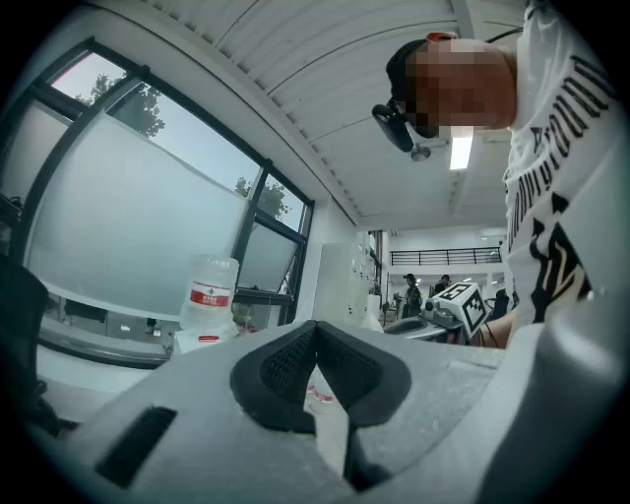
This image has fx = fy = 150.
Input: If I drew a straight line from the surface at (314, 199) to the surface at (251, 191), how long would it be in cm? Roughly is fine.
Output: 107 cm
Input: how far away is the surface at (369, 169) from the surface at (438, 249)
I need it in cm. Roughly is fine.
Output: 644 cm
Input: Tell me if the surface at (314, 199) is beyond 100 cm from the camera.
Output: Yep
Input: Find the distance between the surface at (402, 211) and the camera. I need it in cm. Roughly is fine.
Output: 255 cm
